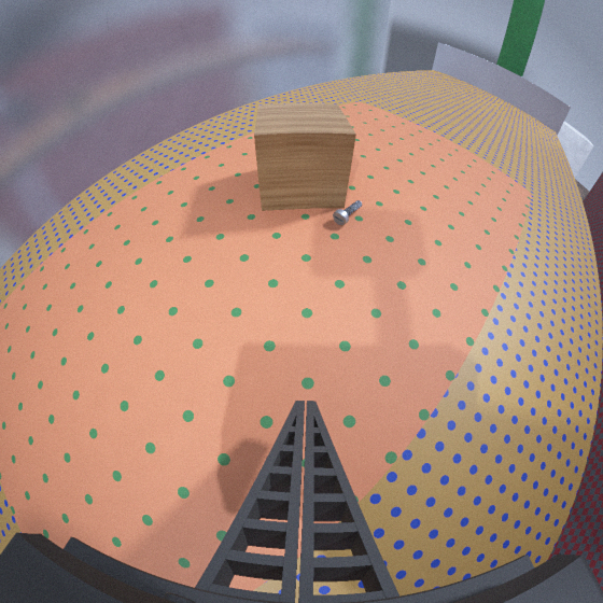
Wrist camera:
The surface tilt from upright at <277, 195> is 0 degrees.
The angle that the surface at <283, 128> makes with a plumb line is 89 degrees.
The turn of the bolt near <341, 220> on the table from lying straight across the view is 47 degrees.
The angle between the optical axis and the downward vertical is 31 degrees.
